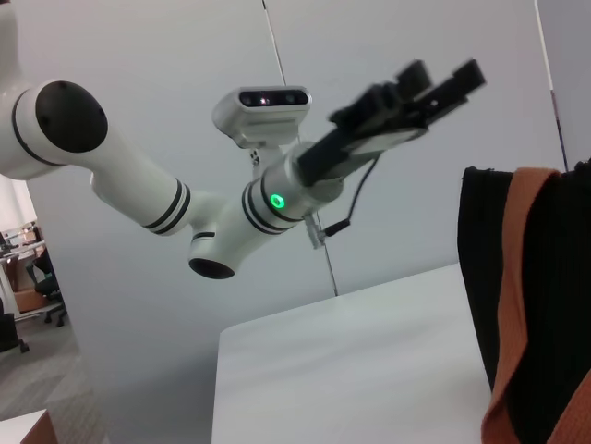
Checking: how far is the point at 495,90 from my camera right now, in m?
About 0.885 m.

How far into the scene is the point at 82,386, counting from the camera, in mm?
About 2896 mm.

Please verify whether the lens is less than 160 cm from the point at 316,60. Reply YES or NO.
YES.

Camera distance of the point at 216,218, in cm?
About 58.3 cm.

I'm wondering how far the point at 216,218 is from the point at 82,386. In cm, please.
About 267.0 cm.

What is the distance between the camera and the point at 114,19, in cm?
About 79.8 cm.

